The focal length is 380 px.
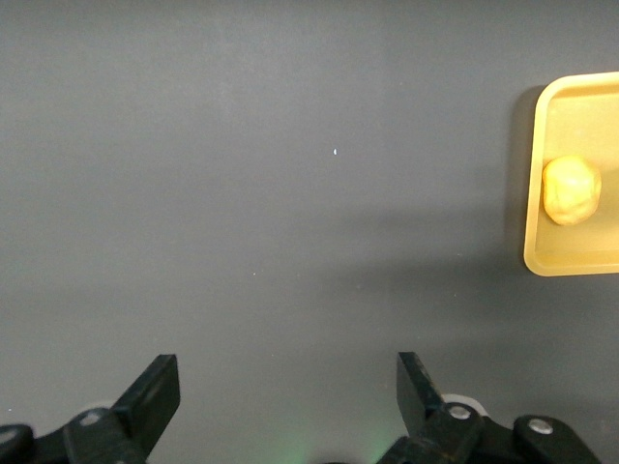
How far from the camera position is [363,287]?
22.45 inches

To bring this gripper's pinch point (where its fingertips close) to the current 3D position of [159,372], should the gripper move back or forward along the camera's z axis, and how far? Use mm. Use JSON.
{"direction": "back", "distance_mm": 31}

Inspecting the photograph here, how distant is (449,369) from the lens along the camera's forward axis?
1.971 ft

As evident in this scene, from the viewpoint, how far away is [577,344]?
578mm

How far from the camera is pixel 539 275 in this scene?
21.70 inches

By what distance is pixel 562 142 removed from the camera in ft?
1.628

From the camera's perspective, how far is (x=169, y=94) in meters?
0.508

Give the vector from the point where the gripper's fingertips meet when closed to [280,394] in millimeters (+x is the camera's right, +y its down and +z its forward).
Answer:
(-43, 205, 465)

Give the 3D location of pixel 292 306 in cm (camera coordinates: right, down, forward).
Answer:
(-3.1, 11.0, 58.4)

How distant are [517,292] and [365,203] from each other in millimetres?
269

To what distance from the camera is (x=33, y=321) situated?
0.614 metres

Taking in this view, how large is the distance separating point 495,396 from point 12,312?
80.7cm

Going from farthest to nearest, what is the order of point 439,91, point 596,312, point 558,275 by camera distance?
point 596,312 → point 558,275 → point 439,91

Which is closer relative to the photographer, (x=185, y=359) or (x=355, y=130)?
(x=355, y=130)

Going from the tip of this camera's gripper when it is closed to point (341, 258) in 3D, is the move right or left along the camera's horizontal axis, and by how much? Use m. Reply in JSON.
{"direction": "right", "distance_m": 0.054}

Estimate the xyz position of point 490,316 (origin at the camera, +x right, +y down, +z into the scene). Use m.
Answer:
(0.274, 0.124, 0.573)

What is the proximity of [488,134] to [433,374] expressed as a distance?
1.238 ft

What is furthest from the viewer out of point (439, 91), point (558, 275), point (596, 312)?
point (596, 312)

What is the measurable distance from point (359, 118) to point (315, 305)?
28.4 cm

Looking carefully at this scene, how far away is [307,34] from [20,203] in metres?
0.488

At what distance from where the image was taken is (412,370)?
13.2 cm

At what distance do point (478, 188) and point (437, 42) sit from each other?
20.0 cm

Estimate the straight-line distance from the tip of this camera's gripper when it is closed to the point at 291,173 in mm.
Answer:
395

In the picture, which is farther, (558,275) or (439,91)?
(558,275)

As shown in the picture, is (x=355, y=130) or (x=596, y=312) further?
(x=596, y=312)

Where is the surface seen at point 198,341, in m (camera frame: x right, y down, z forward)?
(-0.186, 0.172, 0.610)

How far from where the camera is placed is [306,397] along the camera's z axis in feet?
2.061
